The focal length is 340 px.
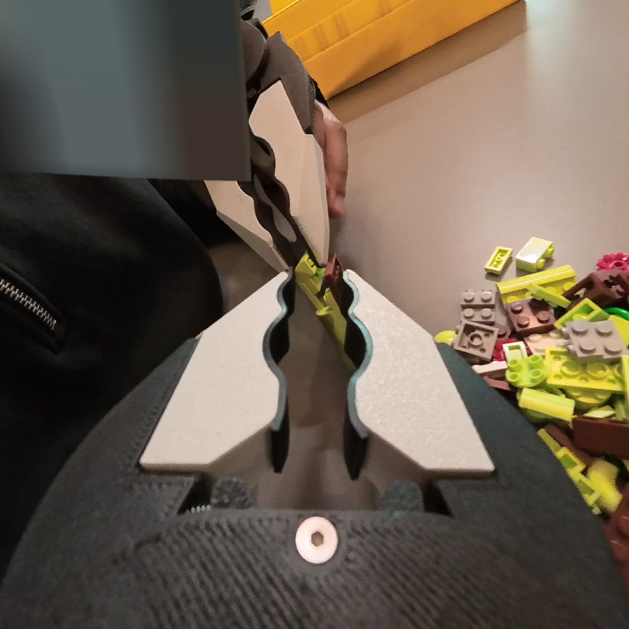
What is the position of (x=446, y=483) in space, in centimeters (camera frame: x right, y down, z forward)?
(2.3, 3.0, 6.2)

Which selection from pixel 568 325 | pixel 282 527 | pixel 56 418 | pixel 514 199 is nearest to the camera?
pixel 282 527

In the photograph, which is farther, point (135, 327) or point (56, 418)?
point (135, 327)

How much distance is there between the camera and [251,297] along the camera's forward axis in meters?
0.111

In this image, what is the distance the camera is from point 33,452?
16.5 centimetres

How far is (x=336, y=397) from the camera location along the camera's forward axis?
0.188 m

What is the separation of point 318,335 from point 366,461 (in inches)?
5.68

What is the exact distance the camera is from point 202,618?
4.4 cm

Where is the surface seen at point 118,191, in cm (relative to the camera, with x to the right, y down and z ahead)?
(-13.8, -8.7, 24.0)

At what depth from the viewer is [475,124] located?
10.33 inches

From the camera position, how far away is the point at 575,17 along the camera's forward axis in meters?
0.281

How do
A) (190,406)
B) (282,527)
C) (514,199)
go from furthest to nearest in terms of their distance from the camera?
1. (514,199)
2. (190,406)
3. (282,527)

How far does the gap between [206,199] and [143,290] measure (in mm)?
89

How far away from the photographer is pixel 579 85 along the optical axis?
0.234m

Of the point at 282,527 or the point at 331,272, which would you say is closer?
the point at 282,527

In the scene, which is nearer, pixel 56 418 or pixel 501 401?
pixel 501 401

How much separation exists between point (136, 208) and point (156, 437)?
0.741 ft

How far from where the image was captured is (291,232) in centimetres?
21.7

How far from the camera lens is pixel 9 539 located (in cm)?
14.7

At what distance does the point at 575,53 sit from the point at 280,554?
37.4cm

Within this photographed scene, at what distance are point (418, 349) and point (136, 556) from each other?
0.233ft

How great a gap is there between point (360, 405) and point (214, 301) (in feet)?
0.704

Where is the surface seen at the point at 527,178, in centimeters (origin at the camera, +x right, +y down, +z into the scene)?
(13.3, -8.6, 21.0)
